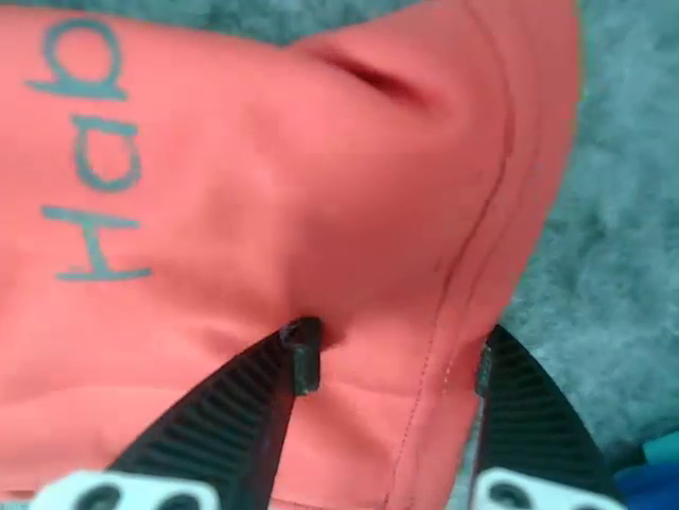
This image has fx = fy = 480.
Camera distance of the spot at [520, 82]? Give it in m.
0.082 metres
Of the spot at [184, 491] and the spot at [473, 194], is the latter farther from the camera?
Yes
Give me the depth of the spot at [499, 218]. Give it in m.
0.096 metres
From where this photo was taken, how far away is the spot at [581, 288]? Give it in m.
0.110 metres
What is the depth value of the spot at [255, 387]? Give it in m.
0.100 metres
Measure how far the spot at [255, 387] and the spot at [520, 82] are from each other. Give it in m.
0.077 metres
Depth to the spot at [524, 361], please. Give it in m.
0.104 metres
